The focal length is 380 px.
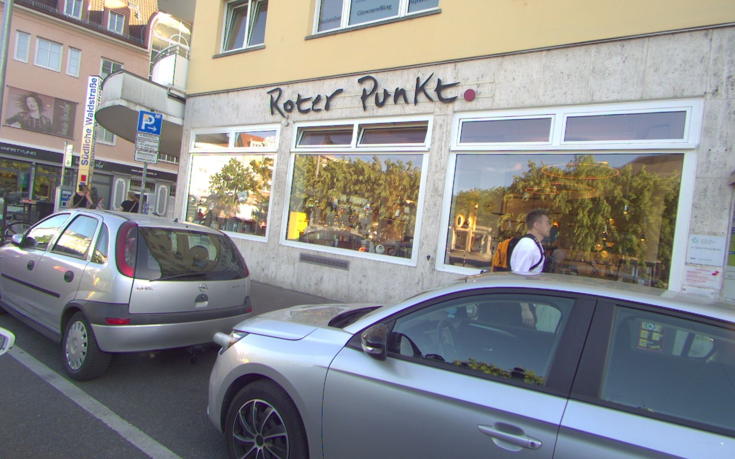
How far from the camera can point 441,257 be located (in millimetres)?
6422

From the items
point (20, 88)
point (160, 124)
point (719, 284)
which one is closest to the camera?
point (719, 284)

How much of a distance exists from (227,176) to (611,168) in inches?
378

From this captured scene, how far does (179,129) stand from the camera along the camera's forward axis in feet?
34.7

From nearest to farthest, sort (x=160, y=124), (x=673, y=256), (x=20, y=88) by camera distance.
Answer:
(x=673, y=256), (x=160, y=124), (x=20, y=88)

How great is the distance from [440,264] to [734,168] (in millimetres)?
3892

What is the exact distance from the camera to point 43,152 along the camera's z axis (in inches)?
850

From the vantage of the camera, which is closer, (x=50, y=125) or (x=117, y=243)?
(x=117, y=243)

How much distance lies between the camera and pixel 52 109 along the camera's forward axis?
21.8 metres

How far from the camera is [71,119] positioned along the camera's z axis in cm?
2231

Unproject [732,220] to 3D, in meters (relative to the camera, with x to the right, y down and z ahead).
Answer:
(4.38, -0.22, 4.56)

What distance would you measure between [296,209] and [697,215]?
22.7 feet

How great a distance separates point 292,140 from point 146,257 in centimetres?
536

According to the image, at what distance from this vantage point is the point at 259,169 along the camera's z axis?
1561cm

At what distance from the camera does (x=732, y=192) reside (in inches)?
180

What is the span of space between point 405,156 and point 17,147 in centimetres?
2469

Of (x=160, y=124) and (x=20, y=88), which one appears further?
(x=20, y=88)

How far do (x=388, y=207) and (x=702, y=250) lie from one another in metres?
8.34

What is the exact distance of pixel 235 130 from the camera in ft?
30.3

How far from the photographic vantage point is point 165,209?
2575 centimetres

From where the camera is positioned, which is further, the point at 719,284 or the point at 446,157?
the point at 446,157

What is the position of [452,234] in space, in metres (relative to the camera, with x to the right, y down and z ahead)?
(1.45, -0.09, 6.55)

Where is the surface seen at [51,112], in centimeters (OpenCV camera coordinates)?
(-1831, -706, 2180)
